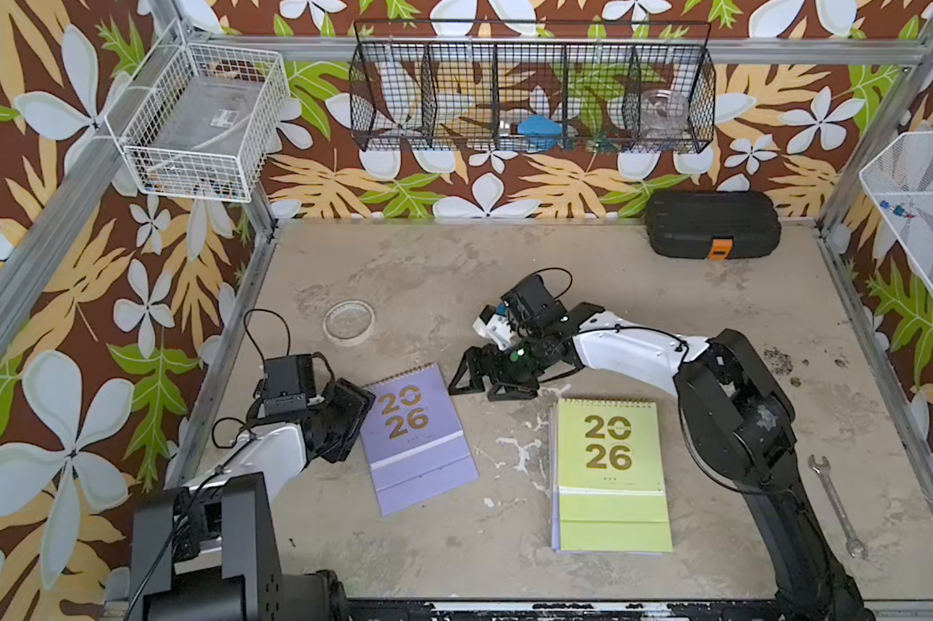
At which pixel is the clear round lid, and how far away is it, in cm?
(350, 321), 107.5 cm
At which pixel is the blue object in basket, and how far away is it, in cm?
(537, 131), 95.9 cm
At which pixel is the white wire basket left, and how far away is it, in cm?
(199, 123), 86.7 cm
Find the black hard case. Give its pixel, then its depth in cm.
(694, 224), 117.1 cm
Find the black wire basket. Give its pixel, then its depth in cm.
(456, 86), 101.4 cm
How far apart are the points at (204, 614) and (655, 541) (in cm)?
56.9
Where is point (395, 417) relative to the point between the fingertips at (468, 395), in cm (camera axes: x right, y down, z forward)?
-11.6, 3.5, 0.1
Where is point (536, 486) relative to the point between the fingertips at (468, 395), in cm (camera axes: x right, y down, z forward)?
10.8, 12.7, -5.7
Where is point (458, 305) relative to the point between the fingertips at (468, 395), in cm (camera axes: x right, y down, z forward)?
-3.2, -13.8, 16.2
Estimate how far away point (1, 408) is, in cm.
61.7
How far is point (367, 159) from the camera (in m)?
1.164
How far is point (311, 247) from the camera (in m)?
1.206
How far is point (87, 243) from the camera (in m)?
0.749
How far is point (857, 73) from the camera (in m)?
1.009
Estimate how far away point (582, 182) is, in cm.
119.3
